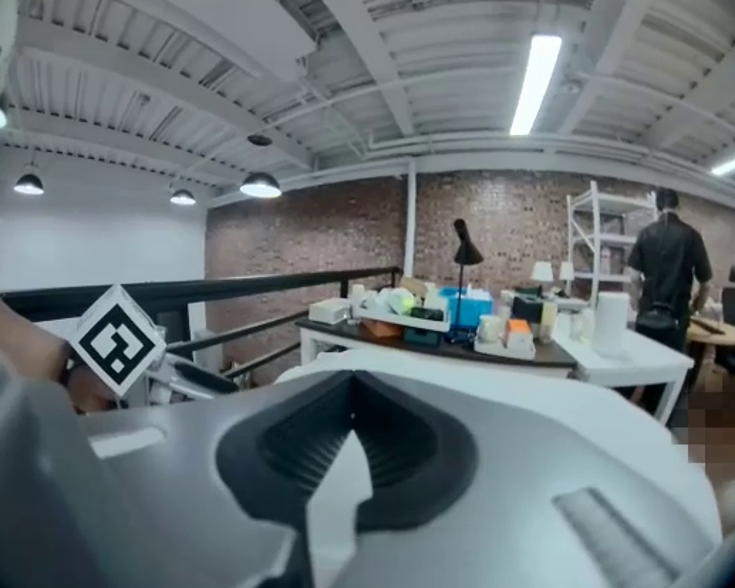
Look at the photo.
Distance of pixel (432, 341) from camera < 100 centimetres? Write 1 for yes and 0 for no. 1
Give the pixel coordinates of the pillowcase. I'd need a view that shows the pillowcase, and this one doesn't.
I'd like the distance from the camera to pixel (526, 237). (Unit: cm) Along the camera's viewing axis, pixel (526, 237) is 237 centimetres out.
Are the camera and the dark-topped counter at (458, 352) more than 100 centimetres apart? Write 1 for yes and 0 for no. 0
